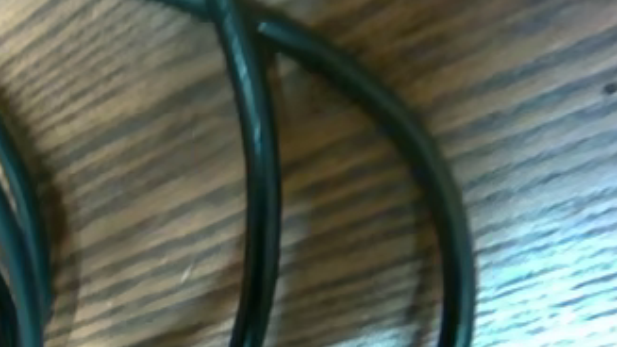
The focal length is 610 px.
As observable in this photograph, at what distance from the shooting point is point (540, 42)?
86 mm

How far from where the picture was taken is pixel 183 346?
4.28 inches

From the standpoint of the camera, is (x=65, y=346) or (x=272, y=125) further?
(x=65, y=346)

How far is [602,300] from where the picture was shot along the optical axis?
3.86 inches

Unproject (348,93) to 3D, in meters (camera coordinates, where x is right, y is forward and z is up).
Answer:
(0.005, 0.088, 0.011)

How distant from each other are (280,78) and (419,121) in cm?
2.0

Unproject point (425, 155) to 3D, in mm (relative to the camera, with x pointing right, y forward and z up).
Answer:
(15, 89, 2)

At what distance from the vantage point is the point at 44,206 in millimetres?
101

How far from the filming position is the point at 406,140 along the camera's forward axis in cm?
8.8

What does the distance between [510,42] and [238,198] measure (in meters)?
0.043

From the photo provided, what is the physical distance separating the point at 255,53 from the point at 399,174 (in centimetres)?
2.7

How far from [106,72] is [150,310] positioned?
4.3 centimetres

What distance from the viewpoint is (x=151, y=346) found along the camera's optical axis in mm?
109

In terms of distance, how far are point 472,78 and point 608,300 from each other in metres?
0.039

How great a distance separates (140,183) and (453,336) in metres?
0.053

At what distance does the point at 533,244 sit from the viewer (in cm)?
9.6

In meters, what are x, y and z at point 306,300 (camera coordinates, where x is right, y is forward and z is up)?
(-0.001, 0.103, -0.021)

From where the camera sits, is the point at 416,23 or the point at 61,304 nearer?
the point at 416,23

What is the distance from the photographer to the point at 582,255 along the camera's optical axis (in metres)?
0.096

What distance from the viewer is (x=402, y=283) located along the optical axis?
100mm
